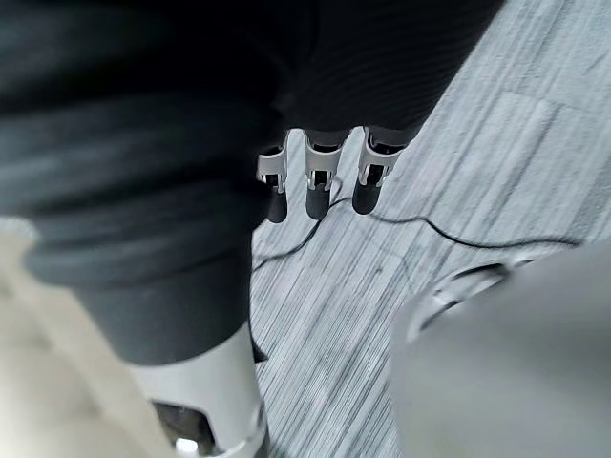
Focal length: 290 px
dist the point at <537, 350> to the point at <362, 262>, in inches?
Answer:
They're about 16.5 in apart.
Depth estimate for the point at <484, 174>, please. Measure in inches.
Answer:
Its depth is about 18.8 in.
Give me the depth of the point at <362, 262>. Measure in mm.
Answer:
That's 542 mm.
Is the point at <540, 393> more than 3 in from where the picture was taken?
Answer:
Yes
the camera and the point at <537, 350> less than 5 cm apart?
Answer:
No
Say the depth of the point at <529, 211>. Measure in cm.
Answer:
Roughly 44.8 cm from the viewpoint.
